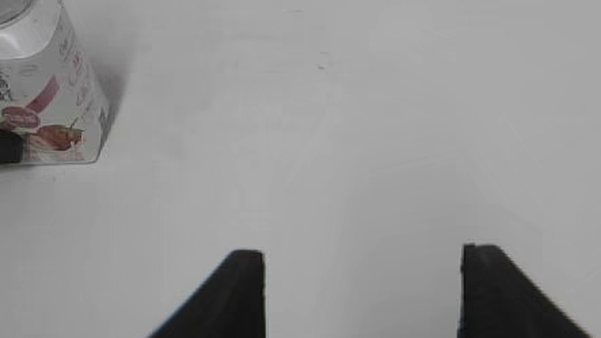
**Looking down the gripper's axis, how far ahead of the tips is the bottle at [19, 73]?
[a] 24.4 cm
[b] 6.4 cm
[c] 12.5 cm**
[a] 24.4 cm

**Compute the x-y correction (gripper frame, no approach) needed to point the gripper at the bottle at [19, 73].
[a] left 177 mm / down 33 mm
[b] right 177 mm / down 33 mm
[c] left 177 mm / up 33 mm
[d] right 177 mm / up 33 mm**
[a] left 177 mm / down 33 mm

